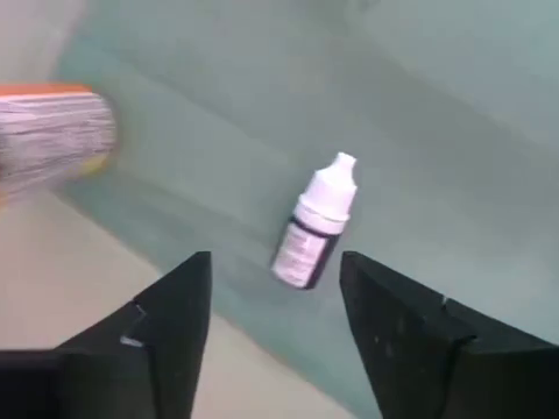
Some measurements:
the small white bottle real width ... 0.020 m
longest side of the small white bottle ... 0.051 m
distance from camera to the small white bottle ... 0.129 m
